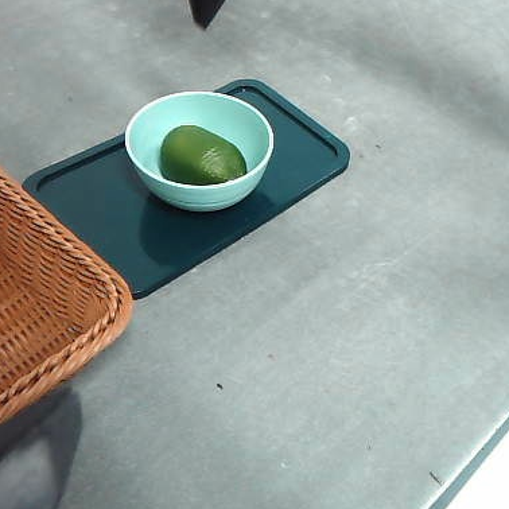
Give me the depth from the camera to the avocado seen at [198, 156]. Maybe 50.8 cm.
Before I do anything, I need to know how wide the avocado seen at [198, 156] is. I'd say 6.9 cm.
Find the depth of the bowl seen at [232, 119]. I'd estimate 54.5 cm.
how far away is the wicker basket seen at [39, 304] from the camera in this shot Close to 45.2 cm.
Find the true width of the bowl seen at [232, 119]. My estimate is 11.8 cm.
